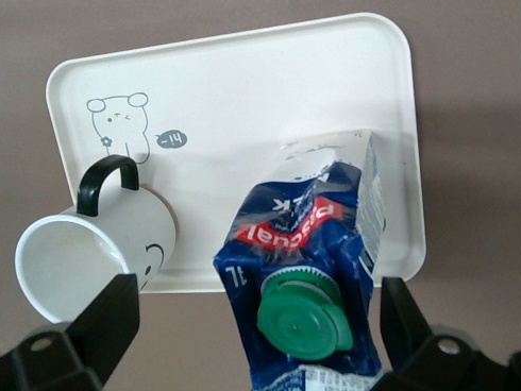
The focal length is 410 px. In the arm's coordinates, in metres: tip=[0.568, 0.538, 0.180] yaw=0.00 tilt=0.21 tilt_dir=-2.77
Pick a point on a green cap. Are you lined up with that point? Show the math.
Green cap: at (304, 311)
Where the gripper would land: (263, 287)
Error right in the picture ~ 0.019 m
Error up in the picture ~ 0.003 m
Picture right, in the arm's axes = (cos(yaw), sin(yaw)) = (cos(0.00), sin(0.00)) = (1.000, 0.000)
Picture up, in the arm's axes = (-sin(yaw), cos(yaw)) = (0.000, 1.000)
Move = error right * picture right + error up * picture up = 0.019 * (1.000, 0.000) + 0.003 * (0.000, 1.000) = (0.019, 0.003) m
Goal = tip + move = (0.568, 0.538) + (0.019, 0.003) = (0.587, 0.541) m
Length of the move = sqrt(0.019**2 + 0.003**2) = 0.019 m
Lined up (within 0.02 m)? 0.019 < 0.02, so yes
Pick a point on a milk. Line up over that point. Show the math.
Milk: at (304, 233)
Where the gripper would land: (263, 287)
Error right in the picture ~ 0.015 m
Error up in the picture ~ 0.021 m
Picture right, in the arm's axes = (cos(yaw), sin(yaw)) = (cos(0.00), sin(0.00)) = (1.000, 0.000)
Picture up, in the arm's axes = (-sin(yaw), cos(yaw)) = (0.000, 1.000)
Move = error right * picture right + error up * picture up = 0.015 * (1.000, 0.000) + 0.021 * (0.000, 1.000) = (0.015, 0.021) m
Goal = tip + move = (0.568, 0.538) + (0.015, 0.021) = (0.583, 0.559) m
Length of the move = sqrt(0.015**2 + 0.021**2) = 0.026 m
Lined up before the move (within 0.02 m)? 0.026 >= 0.02, so no
